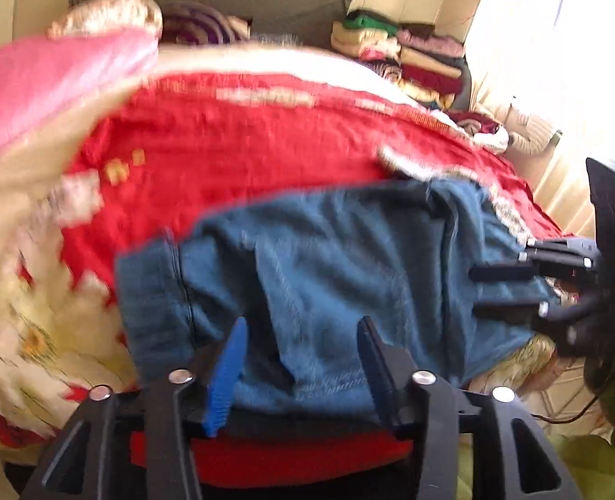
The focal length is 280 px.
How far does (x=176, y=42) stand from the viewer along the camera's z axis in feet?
3.470

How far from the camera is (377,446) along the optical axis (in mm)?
143

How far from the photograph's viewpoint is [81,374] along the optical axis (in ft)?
0.366

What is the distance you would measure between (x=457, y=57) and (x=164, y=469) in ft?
7.581

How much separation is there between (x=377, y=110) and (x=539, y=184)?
138.8 cm

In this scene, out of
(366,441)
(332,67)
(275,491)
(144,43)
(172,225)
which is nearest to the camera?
(275,491)

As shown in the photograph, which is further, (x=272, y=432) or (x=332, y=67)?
(x=332, y=67)

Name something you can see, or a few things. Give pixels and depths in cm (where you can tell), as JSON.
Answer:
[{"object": "red floral bedspread", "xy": [258, 148], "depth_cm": 31.4}, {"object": "pink duvet", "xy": [19, 98]}, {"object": "bright window", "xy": [579, 42]}, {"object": "blue denim pants", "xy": [341, 281], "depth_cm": 19.0}]

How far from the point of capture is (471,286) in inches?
9.06

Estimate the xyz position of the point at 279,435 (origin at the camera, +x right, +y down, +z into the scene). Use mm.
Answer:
(-14, 97, 125)

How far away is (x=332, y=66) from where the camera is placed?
1020 mm

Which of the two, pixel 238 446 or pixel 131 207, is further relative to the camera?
pixel 131 207

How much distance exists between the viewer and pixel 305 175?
0.299 metres

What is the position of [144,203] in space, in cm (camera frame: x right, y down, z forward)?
(-14.1, -4.1, 21.4)

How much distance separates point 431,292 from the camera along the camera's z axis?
0.214 meters

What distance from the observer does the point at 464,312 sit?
211 mm

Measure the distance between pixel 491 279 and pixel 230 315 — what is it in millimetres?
181

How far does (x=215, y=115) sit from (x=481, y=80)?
6.358 feet
